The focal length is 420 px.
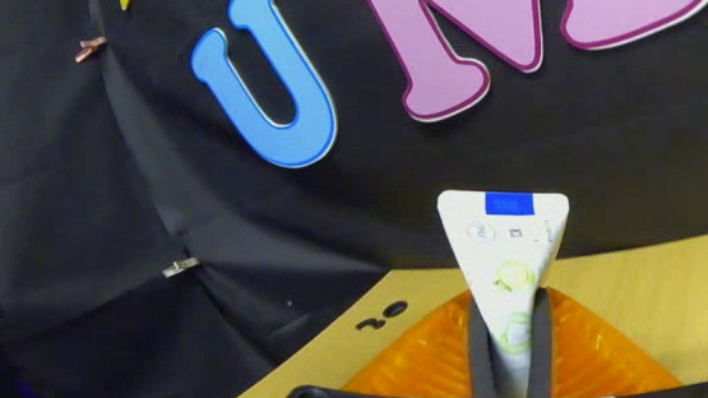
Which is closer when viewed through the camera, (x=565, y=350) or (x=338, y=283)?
(x=565, y=350)

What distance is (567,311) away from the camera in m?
0.115

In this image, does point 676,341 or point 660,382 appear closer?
point 660,382

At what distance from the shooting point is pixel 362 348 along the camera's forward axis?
2.336 ft

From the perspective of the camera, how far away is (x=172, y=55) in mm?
743

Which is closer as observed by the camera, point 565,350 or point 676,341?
point 565,350

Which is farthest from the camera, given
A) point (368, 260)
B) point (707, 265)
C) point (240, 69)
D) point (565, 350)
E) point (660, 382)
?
point (368, 260)

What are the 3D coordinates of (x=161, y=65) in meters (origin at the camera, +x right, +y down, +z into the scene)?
(-0.447, -0.280, 0.796)

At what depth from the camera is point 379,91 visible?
490 mm

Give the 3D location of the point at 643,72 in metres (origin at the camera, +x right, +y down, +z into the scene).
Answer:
(0.255, -0.123, 0.283)

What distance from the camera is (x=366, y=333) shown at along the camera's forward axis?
0.756m

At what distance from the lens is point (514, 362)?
0.351 feet

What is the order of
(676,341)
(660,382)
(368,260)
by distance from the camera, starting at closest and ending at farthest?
1. (660,382)
2. (676,341)
3. (368,260)

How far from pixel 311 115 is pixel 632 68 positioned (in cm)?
43.7

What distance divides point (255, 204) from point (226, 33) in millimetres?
426

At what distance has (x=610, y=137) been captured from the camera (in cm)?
35.3

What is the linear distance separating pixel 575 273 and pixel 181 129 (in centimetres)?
85.2

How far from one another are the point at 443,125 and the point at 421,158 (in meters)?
0.077

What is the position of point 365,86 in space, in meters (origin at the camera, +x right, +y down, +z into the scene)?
(0.011, -0.157, 0.498)

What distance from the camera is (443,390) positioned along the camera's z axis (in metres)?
0.090

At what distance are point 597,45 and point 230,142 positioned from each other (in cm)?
68.4

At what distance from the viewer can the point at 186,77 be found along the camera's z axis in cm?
75.1

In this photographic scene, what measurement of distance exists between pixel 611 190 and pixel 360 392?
430mm
